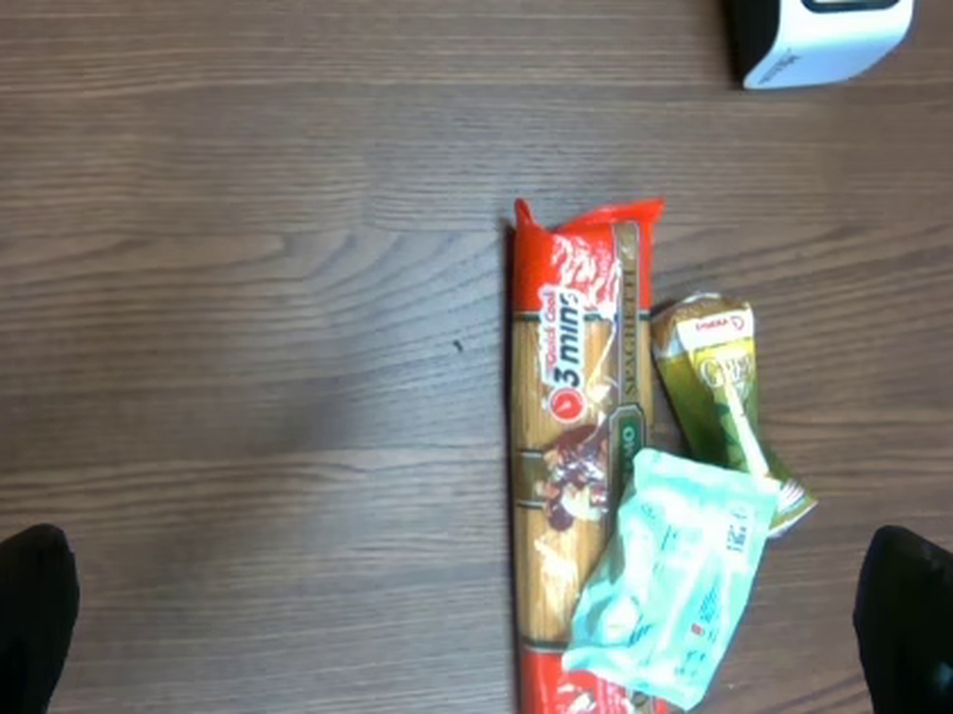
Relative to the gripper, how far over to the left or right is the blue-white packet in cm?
right by 11.3 centimeters
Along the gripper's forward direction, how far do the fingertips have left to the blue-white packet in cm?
20.9 centimeters
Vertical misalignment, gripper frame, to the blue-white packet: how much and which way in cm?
down by 22.9 centimeters
